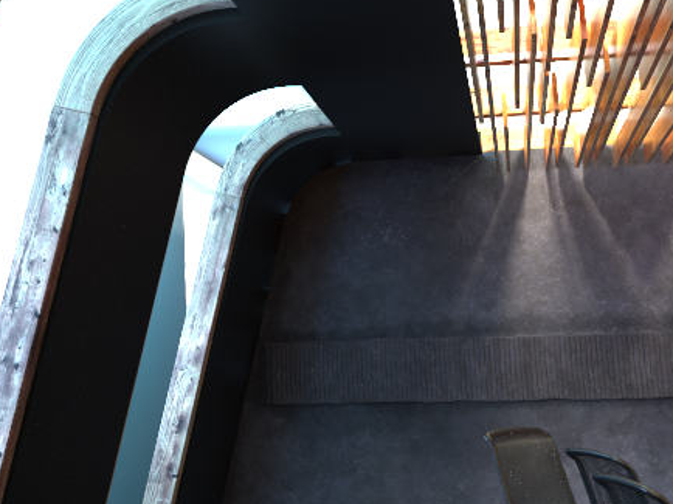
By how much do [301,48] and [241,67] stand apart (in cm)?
42

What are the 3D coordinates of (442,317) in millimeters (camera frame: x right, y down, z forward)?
(770, 458, 10391)

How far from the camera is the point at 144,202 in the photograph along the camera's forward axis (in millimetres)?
6697

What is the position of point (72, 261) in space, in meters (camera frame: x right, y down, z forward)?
(-1.12, 0.05, 5.81)

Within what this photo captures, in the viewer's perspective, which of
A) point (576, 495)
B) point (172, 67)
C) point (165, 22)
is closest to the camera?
point (165, 22)

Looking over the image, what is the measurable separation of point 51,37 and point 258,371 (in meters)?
3.43

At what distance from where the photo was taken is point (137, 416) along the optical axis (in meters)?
10.7

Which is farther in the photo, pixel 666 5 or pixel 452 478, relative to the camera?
pixel 452 478

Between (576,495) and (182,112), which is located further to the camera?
(576,495)

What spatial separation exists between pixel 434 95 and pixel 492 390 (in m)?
3.21

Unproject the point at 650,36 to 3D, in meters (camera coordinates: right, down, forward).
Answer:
(1.35, -0.93, 5.94)

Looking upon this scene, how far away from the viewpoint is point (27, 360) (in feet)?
18.5

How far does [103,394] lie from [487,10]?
10.3 feet

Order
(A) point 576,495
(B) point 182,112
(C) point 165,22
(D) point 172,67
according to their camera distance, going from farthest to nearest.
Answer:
1. (A) point 576,495
2. (B) point 182,112
3. (D) point 172,67
4. (C) point 165,22

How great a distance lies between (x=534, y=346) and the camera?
10.3 metres

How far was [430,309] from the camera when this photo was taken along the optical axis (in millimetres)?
10408

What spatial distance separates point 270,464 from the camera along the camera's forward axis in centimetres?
1048

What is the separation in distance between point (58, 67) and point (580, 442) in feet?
14.9

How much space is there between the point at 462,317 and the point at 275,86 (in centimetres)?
363

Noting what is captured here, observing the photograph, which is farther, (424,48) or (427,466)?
(427,466)

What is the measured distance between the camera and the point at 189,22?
18.9 feet

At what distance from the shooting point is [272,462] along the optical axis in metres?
10.5

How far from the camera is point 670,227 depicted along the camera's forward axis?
33.6ft
